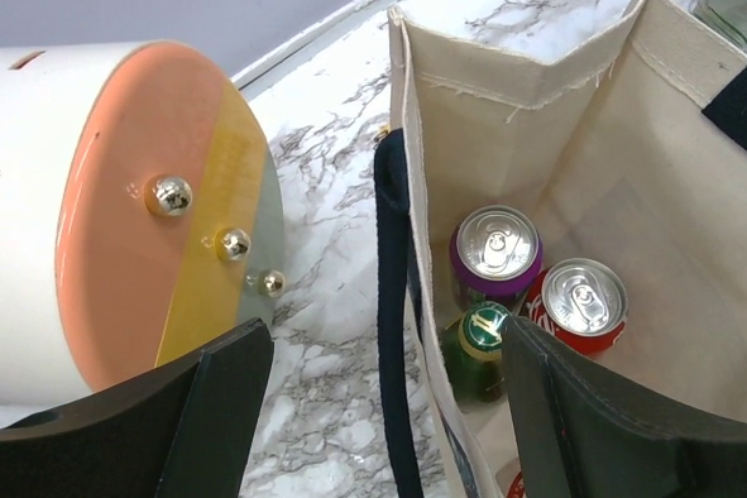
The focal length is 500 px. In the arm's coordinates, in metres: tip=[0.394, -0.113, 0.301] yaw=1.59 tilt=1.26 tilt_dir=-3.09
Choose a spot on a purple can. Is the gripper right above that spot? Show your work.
Purple can: pixel (496, 247)
Spot straight below the gripper: (427, 416)
Gap right in the picture ≈ 0.053 m
Gap up in the picture ≈ 0.098 m
Picture right, in the arm's axes = (cos(yaw), sin(yaw)) = (cos(1.59), sin(1.59)) = (-0.019, 1.000)
Picture up, in the arm's axes = (-sin(yaw), cos(yaw)) = (-1.000, -0.019)
Move = gap right × picture right + gap up × picture up = 0.053 × (-0.019, 1.000) + 0.098 × (-1.000, -0.019) = (-0.099, 0.051) m
Target = tip + move = (0.394, -0.113) + (-0.099, 0.051) = (0.295, -0.062) m
Distance to move = √((-0.099)² + 0.051²) = 0.111 m
Lined up (within 0.02 m)? 0.111 ≥ 0.02, so no
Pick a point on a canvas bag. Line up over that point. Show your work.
Canvas bag: pixel (597, 140)
Spot straight below the gripper: (427, 416)
Gap right in the picture ≈ 0.116 m
Gap up in the picture ≈ 0.148 m
Picture right, in the arm's axes = (cos(yaw), sin(yaw)) = (cos(1.59), sin(1.59)) = (-0.019, 1.000)
Picture up, in the arm's axes = (-sin(yaw), cos(yaw)) = (-1.000, -0.019)
Move = gap right × picture right + gap up × picture up = 0.116 × (-0.019, 1.000) + 0.148 × (-1.000, -0.019) = (-0.150, 0.113) m
Target = tip + move = (0.394, -0.113) + (-0.150, 0.113) = (0.244, 0.000) m
Distance to move = √((-0.150)² + 0.113²) = 0.188 m
Lined up to begin with (within 0.02 m)? 0.188 ≥ 0.02, so no
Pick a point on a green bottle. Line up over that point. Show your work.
Green bottle: pixel (470, 341)
Spot straight below the gripper: (427, 416)
Gap right in the picture ≈ 0.030 m
Gap up in the picture ≈ 0.018 m
Picture right, in the arm's axes = (cos(yaw), sin(yaw)) = (cos(1.59), sin(1.59)) = (-0.019, 1.000)
Picture up, in the arm's axes = (-sin(yaw), cos(yaw)) = (-1.000, -0.019)
Move = gap right × picture right + gap up × picture up = 0.030 × (-0.019, 1.000) + 0.018 × (-1.000, -0.019) = (-0.019, 0.030) m
Target = tip + move = (0.394, -0.113) + (-0.019, 0.030) = (0.375, -0.083) m
Distance to move = √((-0.019)² + 0.030²) = 0.036 m
Lined up to begin with (within 0.02 m)? 0.036 ≥ 0.02, so no
